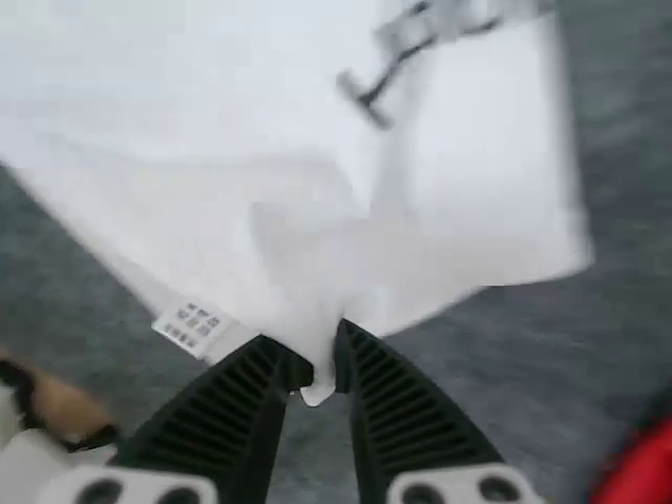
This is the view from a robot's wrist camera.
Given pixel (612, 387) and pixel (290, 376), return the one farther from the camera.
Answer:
Pixel (612, 387).
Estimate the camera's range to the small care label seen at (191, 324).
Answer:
~16.9 centimeters.
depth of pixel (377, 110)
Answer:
~13.2 centimeters.
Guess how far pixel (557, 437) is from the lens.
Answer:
~18.4 centimeters.
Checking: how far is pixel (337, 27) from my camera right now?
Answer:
~12.4 centimeters.
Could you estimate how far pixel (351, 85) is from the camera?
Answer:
~13.0 centimeters.
